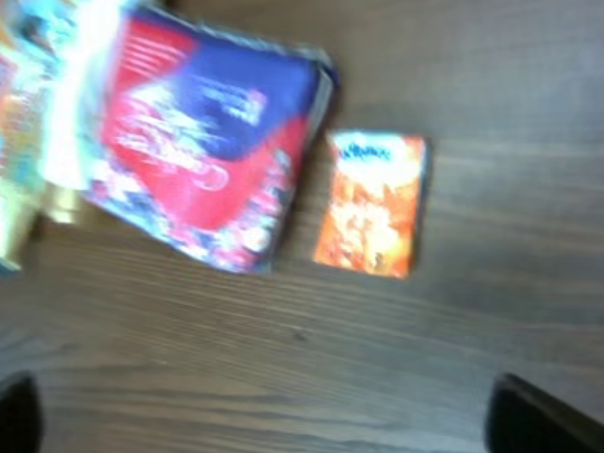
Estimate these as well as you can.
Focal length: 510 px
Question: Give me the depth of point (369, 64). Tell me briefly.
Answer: Maybe 0.291 m.

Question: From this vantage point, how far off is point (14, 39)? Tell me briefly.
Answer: 0.335 m or so.

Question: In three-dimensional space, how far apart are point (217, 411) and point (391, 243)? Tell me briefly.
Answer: Looks like 0.178 m.

